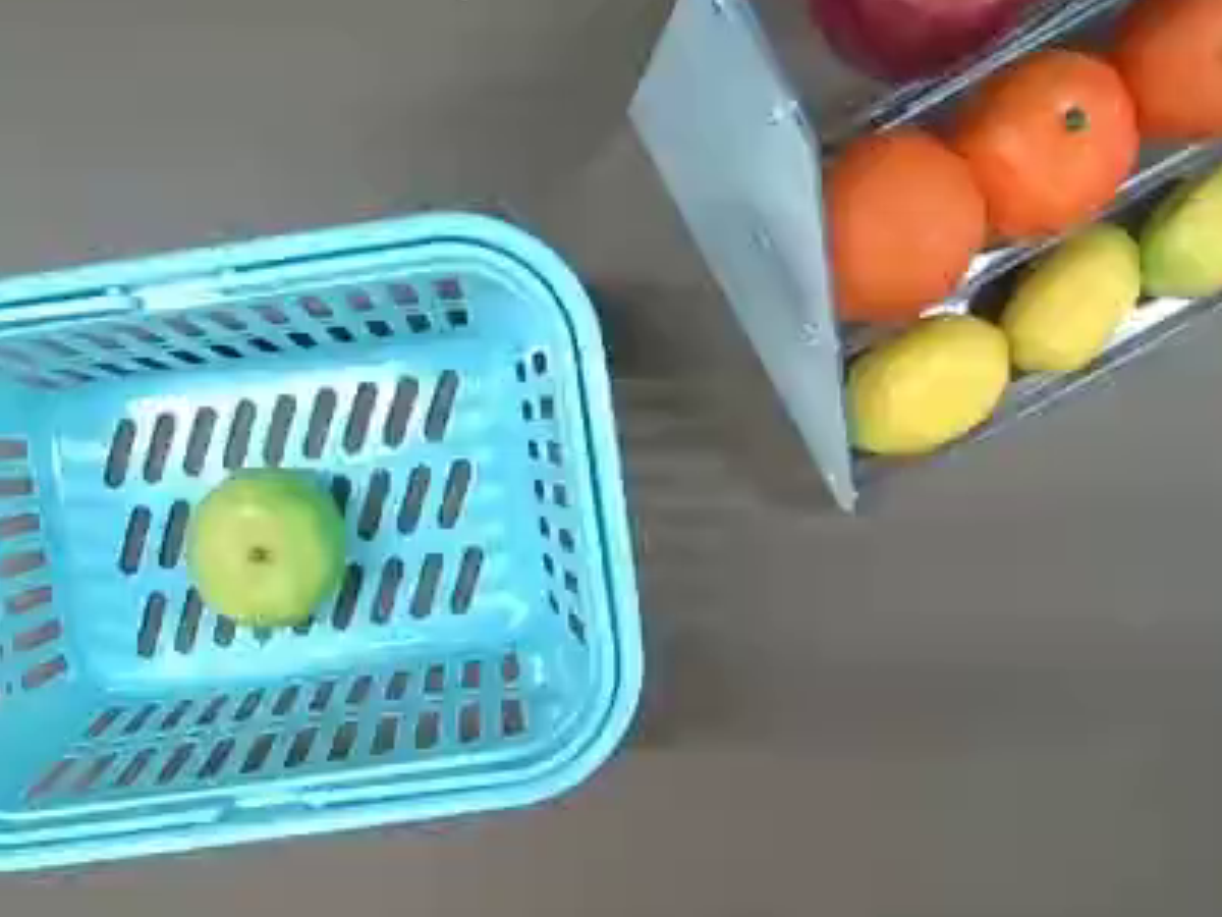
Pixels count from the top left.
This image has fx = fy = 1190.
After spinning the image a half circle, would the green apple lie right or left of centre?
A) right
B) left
A
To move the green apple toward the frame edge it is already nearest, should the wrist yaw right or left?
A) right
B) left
A
